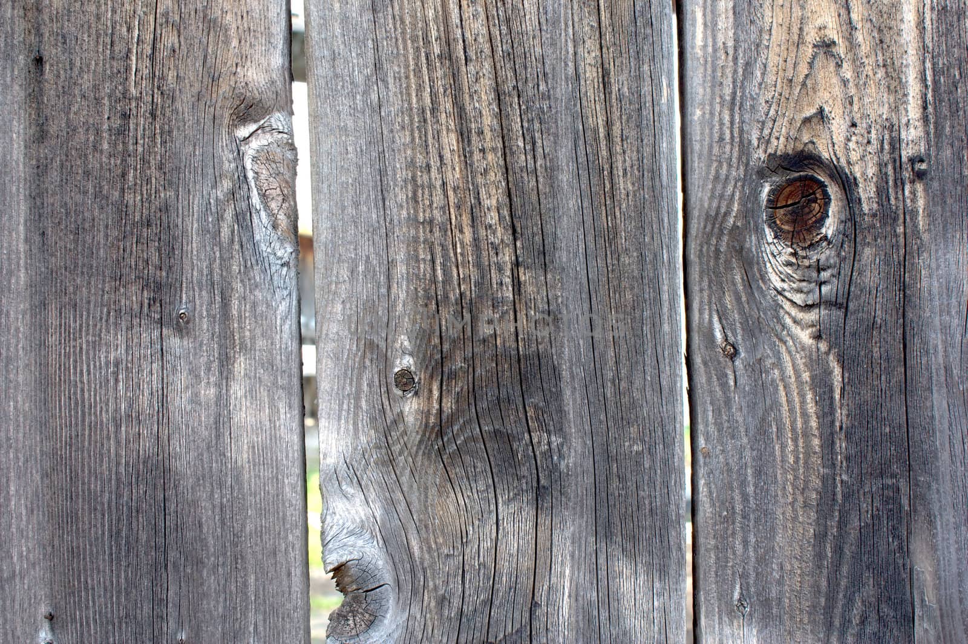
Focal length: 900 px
Along its longest axis, how long is the wood knot at (359,603)? -> 1.2 inches
How much is the width of the cracked wood knot at (798,210)? -> 1.1 inches
What distance separates the wood knot at (359,603) from the camera? -> 13.6 inches
